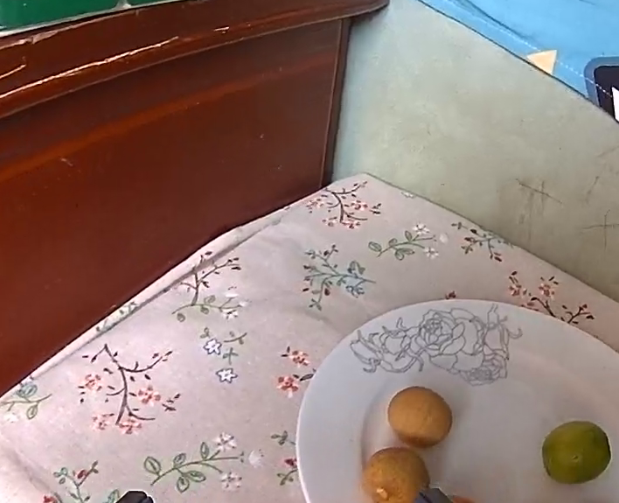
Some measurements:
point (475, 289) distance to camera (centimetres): 39
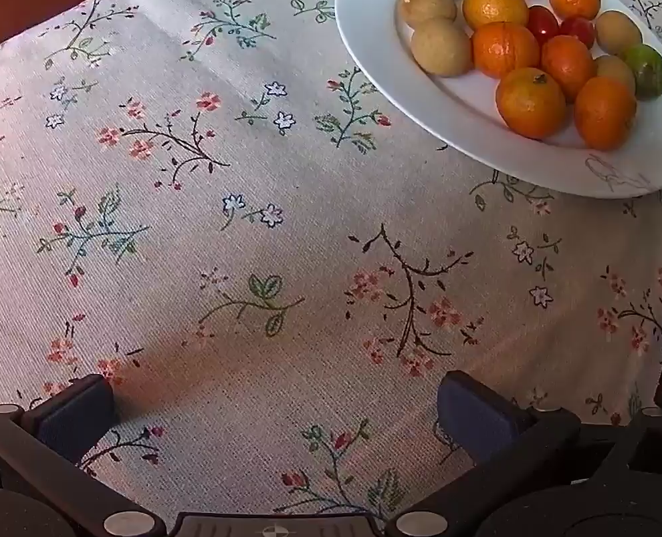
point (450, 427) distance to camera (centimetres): 13
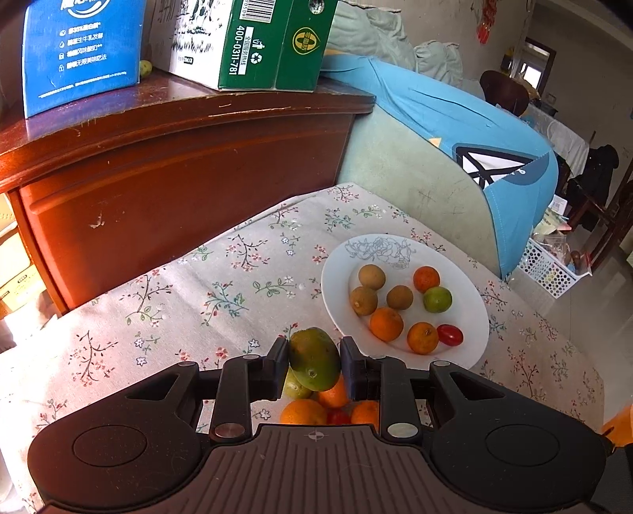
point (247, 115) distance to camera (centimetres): 25
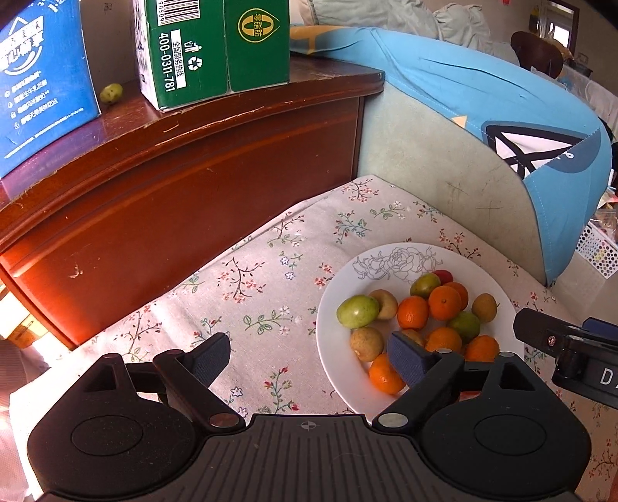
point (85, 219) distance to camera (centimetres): 18
